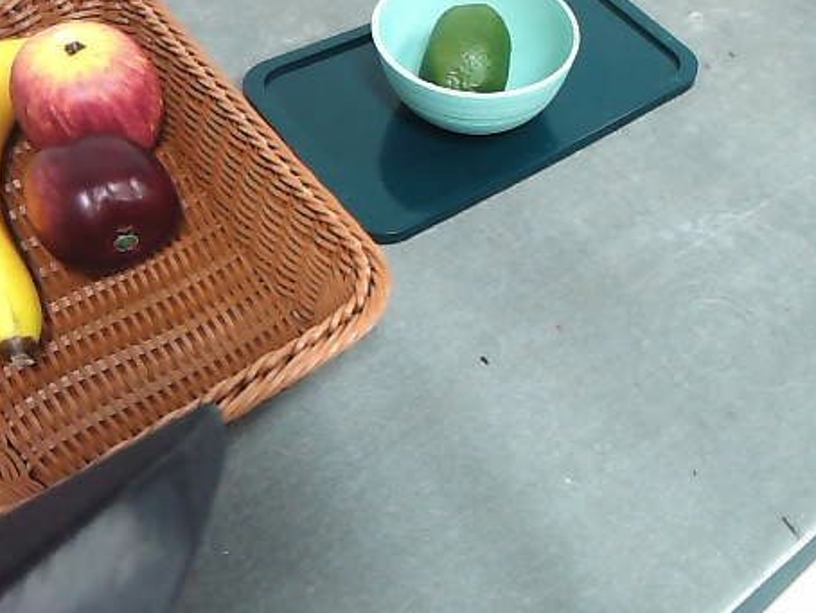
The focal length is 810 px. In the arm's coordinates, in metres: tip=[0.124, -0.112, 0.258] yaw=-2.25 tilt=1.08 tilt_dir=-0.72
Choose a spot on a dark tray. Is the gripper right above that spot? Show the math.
Dark tray: pixel (633, 63)
Spot straight below the gripper: below the picture
Offset right in the picture ≈ 0.083 m
Offset up in the picture ≈ 0.382 m
Picture right, in the arm's axes = (cos(yaw), sin(yaw)) = (cos(-2.25), sin(-2.25)) = (-0.628, -0.778)
Picture up, in the arm's axes = (-sin(yaw), cos(yaw)) = (0.778, -0.628)
Move = offset right · picture right + offset up · picture up = 0.083 · (-0.628, -0.778) + 0.382 · (0.778, -0.628) = (0.245, -0.304) m
New position = tip + move = (0.124, -0.112) + (0.245, -0.304) = (0.369, -0.416) m
Distance to move = √(0.245² + (-0.304)²) = 0.390 m
Lined up (within 0.02 m)? 0.390 ≥ 0.02, so no
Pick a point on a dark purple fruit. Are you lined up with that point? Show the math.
Dark purple fruit: pixel (105, 200)
Spot straight below the gripper: below the picture
Offset right in the picture ≈ -0.181 m
Offset up in the picture ≈ 0.193 m
Picture right, in the arm's axes = (cos(yaw), sin(yaw)) = (cos(-2.25), sin(-2.25)) = (-0.628, -0.778)
Picture up, in the arm's axes = (-sin(yaw), cos(yaw)) = (0.778, -0.628)
Move = offset right · picture right + offset up · picture up = -0.181 · (-0.628, -0.778) + 0.193 · (0.778, -0.628) = (0.264, 0.020) m
New position = tip + move = (0.124, -0.112) + (0.264, 0.020) = (0.388, -0.092) m
Distance to move = √(0.264² + 0.020²) = 0.265 m
Lined up (within 0.02 m)? 0.265 ≥ 0.02, so no
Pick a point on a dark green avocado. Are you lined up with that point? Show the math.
Dark green avocado: pixel (466, 45)
Spot straight below the gripper: below the picture
Offset right in the picture ≈ -0.026 m
Offset up in the picture ≈ 0.333 m
Picture right, in the arm's axes = (cos(yaw), sin(yaw)) = (cos(-2.25), sin(-2.25)) = (-0.628, -0.778)
Picture up, in the arm's axes = (-sin(yaw), cos(yaw)) = (0.778, -0.628)
Move = offset right · picture right + offset up · picture up = -0.026 · (-0.628, -0.778) + 0.333 · (0.778, -0.628) = (0.275, -0.189) m
New position = tip + move = (0.124, -0.112) + (0.275, -0.189) = (0.399, -0.301) m
Distance to move = √(0.275² + (-0.189)²) = 0.334 m
Lined up (within 0.02 m)? 0.334 ≥ 0.02, so no
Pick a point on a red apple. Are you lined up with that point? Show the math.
Red apple: pixel (87, 83)
Spot straight below the gripper: below the picture
Offset right in the picture ≈ -0.203 m
Offset up in the picture ≈ 0.254 m
Picture right, in the arm's axes = (cos(yaw), sin(yaw)) = (cos(-2.25), sin(-2.25)) = (-0.628, -0.778)
Picture up, in the arm's axes = (-sin(yaw), cos(yaw)) = (0.778, -0.628)
Move = offset right · picture right + offset up · picture up = -0.203 · (-0.628, -0.778) + 0.254 · (0.778, -0.628) = (0.325, -0.002) m
New position = tip + move = (0.124, -0.112) + (0.325, -0.002) = (0.449, -0.114) m
Distance to move = √(0.325² + (-0.002)²) = 0.325 m
Lined up (within 0.02 m)? 0.325 ≥ 0.02, so no
